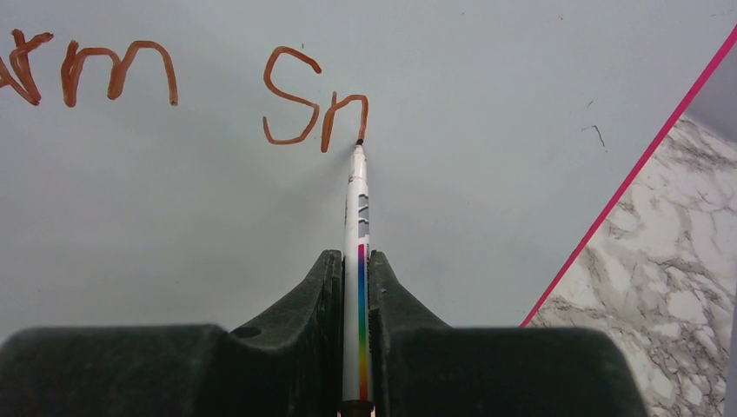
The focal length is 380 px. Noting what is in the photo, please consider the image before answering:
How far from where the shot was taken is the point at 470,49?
174 millimetres

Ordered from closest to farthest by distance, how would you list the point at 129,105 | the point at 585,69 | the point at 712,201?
1. the point at 129,105
2. the point at 585,69
3. the point at 712,201

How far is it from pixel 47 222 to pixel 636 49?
12.14 inches

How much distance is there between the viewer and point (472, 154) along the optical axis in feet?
0.689

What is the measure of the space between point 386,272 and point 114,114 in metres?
0.144

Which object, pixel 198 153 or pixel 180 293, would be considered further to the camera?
pixel 180 293

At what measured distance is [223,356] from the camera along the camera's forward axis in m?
0.036

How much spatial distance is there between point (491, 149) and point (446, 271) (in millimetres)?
93

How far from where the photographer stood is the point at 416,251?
24.6 cm

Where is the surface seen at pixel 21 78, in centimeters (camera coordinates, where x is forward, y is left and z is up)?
(15.3, 14.3, 5.4)

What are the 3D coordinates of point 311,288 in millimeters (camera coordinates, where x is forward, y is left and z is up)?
(100, 16, -21)

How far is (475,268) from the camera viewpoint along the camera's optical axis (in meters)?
0.266

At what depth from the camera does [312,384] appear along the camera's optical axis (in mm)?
67

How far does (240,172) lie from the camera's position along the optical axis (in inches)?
7.61

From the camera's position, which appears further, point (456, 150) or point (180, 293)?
point (180, 293)

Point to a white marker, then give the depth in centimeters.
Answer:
(358, 208), 15.6 centimeters

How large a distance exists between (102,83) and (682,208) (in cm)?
62.9

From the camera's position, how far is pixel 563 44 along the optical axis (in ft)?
0.590
